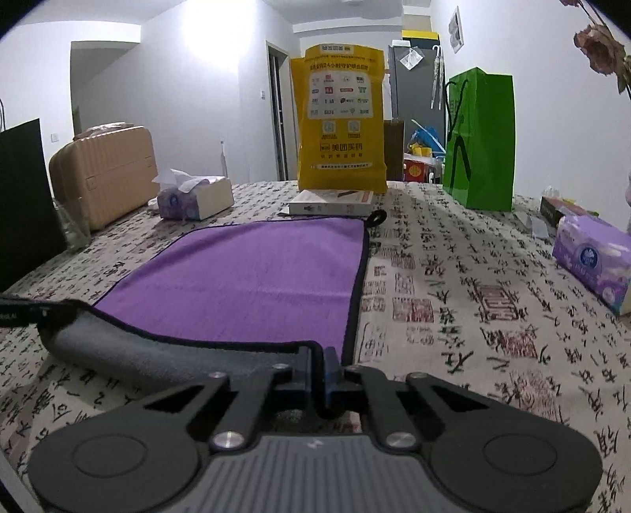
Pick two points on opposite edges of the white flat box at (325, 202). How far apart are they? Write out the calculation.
True size: about 13.5 cm
Edges: (289, 202), (374, 204)
Size in the image = sqrt((374 - 289)^2 + (204 - 202)^2) = 85 px
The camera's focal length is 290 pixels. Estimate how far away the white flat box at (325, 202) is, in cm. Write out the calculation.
Depth = focal length * true size / size in the image = 290 * 13.5 / 85 = 46.1 cm
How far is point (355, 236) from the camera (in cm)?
35.0
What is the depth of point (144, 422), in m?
0.056
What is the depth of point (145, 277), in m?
0.310
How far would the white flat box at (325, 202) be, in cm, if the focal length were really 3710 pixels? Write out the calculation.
Depth = focal length * true size / size in the image = 3710 * 13.5 / 85 = 589.2 cm
